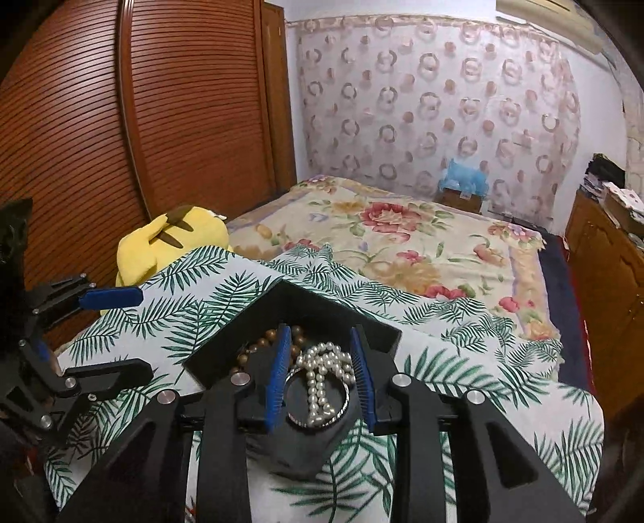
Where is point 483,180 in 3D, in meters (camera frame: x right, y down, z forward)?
(1.193, -0.667, 1.445)

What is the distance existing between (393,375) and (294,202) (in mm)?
1131

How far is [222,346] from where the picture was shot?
20.0cm

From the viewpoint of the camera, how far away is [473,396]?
62 millimetres

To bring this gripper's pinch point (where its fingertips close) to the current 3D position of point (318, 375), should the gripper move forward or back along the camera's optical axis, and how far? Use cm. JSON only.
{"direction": "forward", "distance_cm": 7.4}

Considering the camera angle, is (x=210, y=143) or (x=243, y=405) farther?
(x=210, y=143)

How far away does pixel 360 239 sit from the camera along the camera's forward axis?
0.929 m

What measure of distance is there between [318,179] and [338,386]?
4.319 feet

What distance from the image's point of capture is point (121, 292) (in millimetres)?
152

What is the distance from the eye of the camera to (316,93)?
1.725m

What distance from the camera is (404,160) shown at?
1755 mm

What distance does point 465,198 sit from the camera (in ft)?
4.737

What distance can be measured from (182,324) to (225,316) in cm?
6.1

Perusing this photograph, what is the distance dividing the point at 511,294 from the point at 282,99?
6.733 ft

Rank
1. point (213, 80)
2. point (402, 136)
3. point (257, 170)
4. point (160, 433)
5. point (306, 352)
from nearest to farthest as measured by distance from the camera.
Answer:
point (160, 433)
point (306, 352)
point (213, 80)
point (257, 170)
point (402, 136)

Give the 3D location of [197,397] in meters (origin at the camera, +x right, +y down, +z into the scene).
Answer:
(-0.043, 0.044, 0.070)

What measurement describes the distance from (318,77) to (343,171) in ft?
2.953

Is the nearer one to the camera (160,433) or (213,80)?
(160,433)

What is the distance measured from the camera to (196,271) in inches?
14.28

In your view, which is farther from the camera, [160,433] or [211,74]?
[211,74]

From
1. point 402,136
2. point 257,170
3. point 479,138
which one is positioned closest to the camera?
point 257,170

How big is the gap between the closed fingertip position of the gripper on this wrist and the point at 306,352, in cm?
11.6

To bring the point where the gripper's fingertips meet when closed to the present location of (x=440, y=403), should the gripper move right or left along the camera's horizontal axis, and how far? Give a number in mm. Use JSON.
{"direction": "right", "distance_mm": 38}

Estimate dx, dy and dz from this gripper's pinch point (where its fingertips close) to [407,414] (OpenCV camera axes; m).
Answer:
(0.024, 0.006, -0.068)

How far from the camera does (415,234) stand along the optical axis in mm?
950

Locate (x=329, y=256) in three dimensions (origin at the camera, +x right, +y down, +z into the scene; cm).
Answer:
(2.8, -4.5, 74.8)

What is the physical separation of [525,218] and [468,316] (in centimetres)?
157.2
